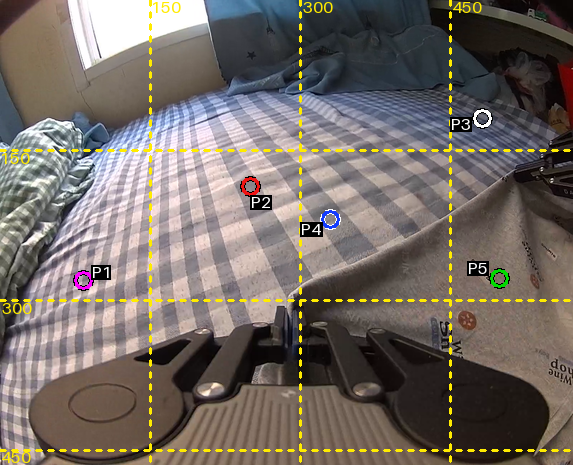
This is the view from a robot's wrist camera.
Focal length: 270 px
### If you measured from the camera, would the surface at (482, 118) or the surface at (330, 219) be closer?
The surface at (330, 219)

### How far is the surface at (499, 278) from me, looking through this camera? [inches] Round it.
7 inches

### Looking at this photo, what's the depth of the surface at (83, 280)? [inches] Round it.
10 inches

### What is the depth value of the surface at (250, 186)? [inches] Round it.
13 inches

